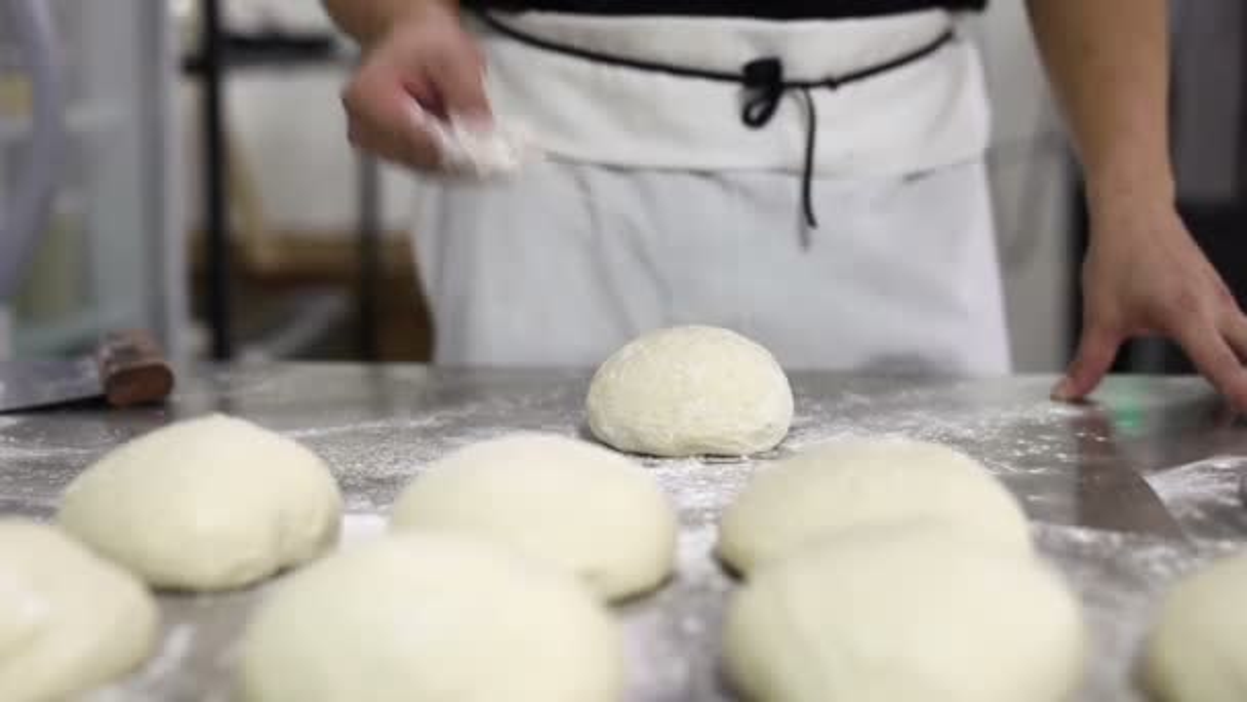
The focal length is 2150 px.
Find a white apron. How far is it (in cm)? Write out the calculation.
Pixel: (722, 202)
Edges: (415, 214), (985, 198)
Apparent size = √((985 - 415)² + (214 - 198)²) = 570 px
True size ≈ 39.7 cm
Distance = focal length · true size / apparent size = 2150 · 39.7 / 570 = 149.7 cm
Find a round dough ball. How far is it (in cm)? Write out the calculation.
Pixel: (864, 499)
Edges: (725, 512), (1003, 487)
Apparent size = √((1003 - 725)² + (512 - 487)²) = 279 px
True size ≈ 13.8 cm
Distance = focal length · true size / apparent size = 2150 · 13.8 / 279 = 106.3 cm
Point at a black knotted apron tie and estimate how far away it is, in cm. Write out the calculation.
Pixel: (753, 85)
Edges: (478, 15), (934, 52)
Apparent size = √((934 - 478)² + (52 - 15)²) = 457 px
True size ≈ 30.9 cm
Distance = focal length · true size / apparent size = 2150 · 30.9 / 457 = 145.4 cm
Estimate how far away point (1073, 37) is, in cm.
145.4
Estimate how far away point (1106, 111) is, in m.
1.427
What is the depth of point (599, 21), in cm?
145.1
